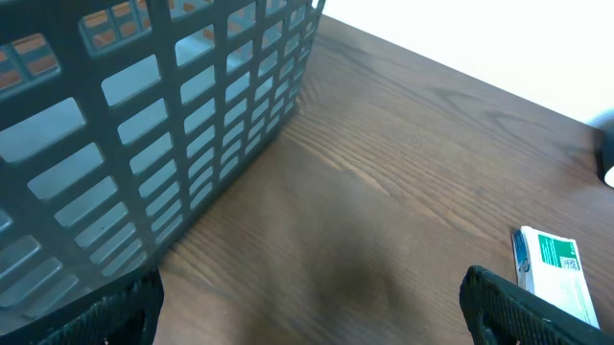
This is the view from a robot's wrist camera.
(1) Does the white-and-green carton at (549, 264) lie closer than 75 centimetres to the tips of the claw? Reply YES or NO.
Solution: YES
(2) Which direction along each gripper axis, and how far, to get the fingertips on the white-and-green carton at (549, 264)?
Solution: 23.1 centimetres to the right, then 13.8 centimetres down, then 15.8 centimetres forward
